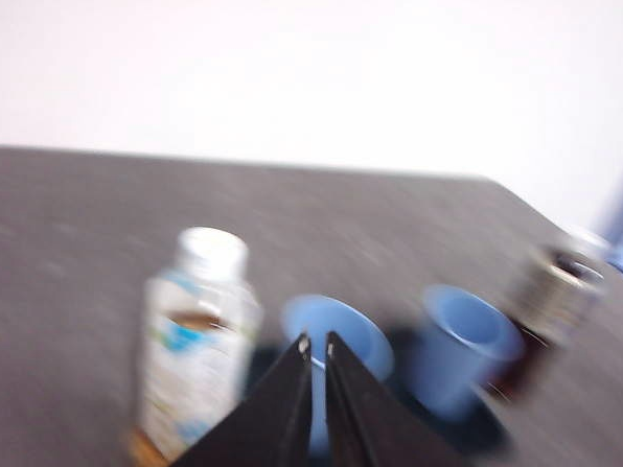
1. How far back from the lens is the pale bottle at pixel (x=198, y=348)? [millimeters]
about 291 millimeters
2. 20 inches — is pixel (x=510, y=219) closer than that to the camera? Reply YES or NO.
NO
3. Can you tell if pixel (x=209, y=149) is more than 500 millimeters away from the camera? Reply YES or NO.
YES
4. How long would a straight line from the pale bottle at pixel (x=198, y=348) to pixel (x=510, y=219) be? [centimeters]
about 88.0 centimeters
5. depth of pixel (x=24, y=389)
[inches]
about 15.7 inches
